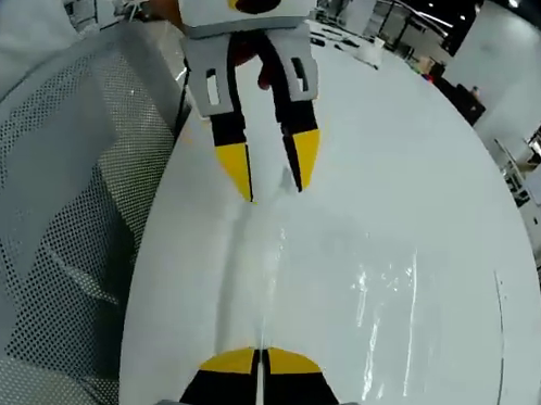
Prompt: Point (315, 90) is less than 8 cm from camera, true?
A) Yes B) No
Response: B)

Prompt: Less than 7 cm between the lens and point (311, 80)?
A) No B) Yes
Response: A)

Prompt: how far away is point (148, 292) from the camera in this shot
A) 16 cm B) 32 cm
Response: A)

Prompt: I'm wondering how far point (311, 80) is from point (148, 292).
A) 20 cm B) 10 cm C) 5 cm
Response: A)

